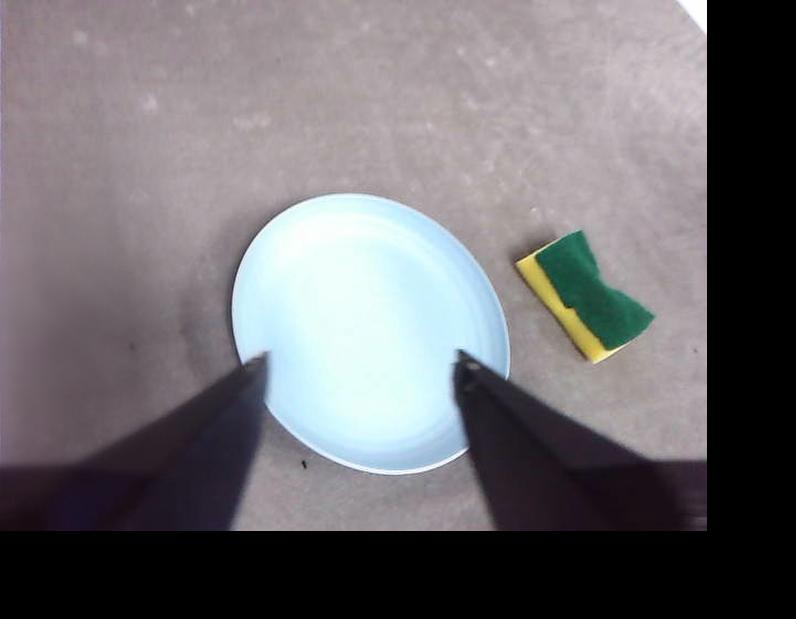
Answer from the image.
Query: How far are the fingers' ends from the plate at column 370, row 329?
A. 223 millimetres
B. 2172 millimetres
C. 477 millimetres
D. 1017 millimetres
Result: A. 223 millimetres
